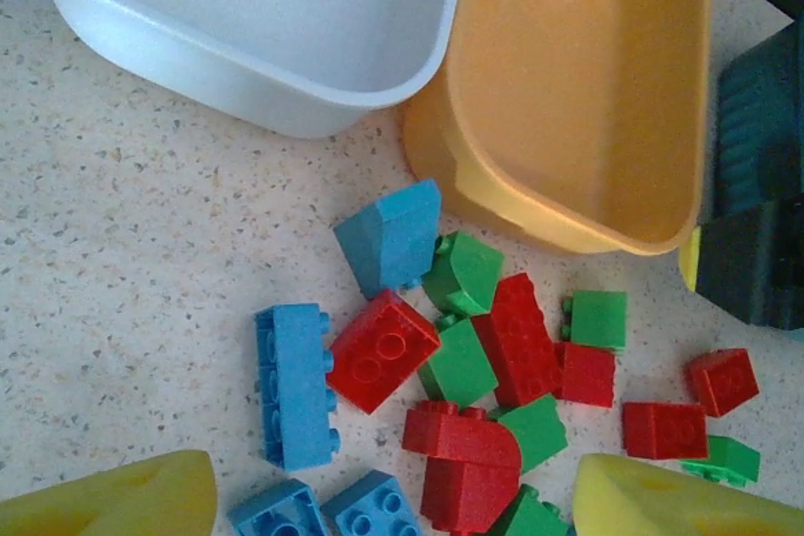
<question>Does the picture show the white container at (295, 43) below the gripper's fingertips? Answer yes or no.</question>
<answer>no</answer>
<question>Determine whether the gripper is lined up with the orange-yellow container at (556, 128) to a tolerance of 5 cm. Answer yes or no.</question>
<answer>no</answer>
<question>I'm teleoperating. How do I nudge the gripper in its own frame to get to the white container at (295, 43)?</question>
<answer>left 4.9 cm, then up 5.9 cm, then forward 21.7 cm</answer>
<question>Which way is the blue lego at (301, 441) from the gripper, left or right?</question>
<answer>left</answer>
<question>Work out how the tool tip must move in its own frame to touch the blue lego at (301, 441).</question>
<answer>left 3.6 cm, then down 7.5 cm, then forward 8.8 cm</answer>
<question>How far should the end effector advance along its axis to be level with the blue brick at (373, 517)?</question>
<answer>8.9 cm</answer>
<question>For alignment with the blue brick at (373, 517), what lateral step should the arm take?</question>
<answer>left 0.8 cm</answer>
